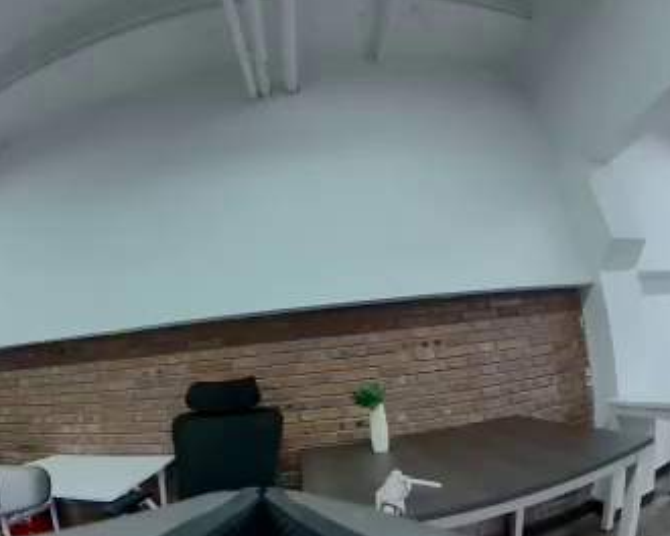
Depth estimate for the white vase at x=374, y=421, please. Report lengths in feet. 4.0 ft, roughly.
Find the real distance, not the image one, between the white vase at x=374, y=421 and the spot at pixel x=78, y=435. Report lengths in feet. It's about 5.4 ft.
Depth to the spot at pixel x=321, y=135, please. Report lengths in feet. It's roughly 6.0 ft from the lens.
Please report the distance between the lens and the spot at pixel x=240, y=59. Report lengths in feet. I'd say 5.3 ft.
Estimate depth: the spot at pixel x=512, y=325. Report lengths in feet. Depth: 5.7 ft.
